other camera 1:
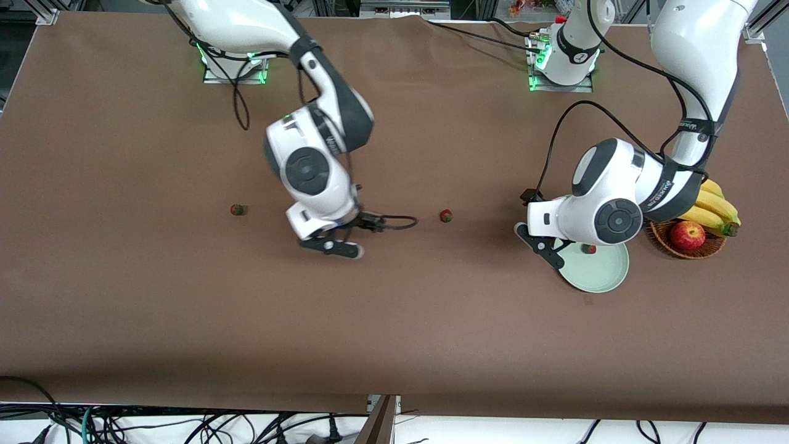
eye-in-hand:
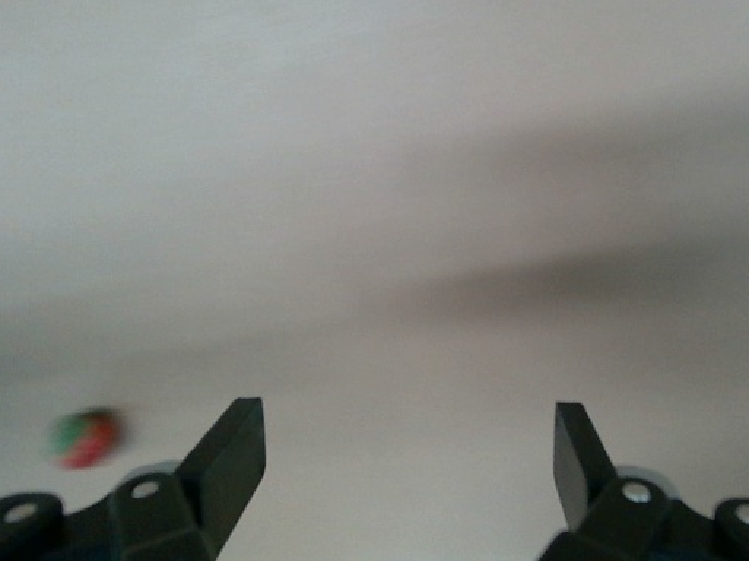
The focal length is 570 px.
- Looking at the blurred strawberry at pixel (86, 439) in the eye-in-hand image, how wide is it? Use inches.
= 1.8
